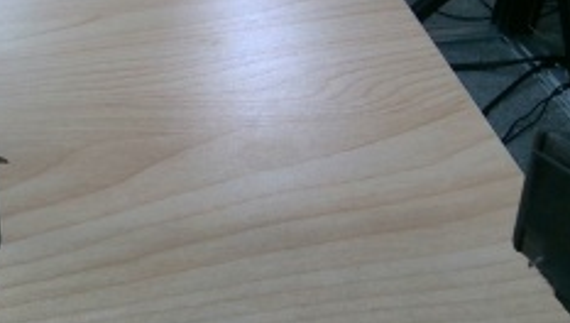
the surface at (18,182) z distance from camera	17.4 cm
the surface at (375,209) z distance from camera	16.8 cm
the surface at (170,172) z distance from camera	17.8 cm
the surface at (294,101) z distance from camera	20.5 cm
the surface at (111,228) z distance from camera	16.1 cm
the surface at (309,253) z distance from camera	15.7 cm
